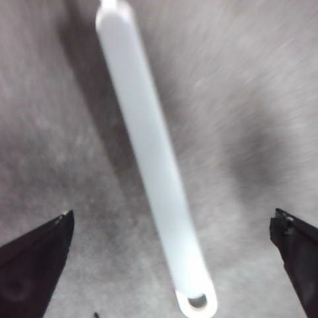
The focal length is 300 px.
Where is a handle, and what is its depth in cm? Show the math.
Location: (152, 165)
Edge pixels: (136, 164), (173, 153)
Span in the image = sqrt((173 - 136)^2 + (164 - 153)^2) = 39 px
Physical span ≈ 2.1 cm
Depth = focal length * physical span / span in the image = 300 * 2.1 / 39 = 16.2 cm
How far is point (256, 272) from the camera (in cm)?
16.7
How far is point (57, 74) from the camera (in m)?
0.168
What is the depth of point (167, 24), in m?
0.177
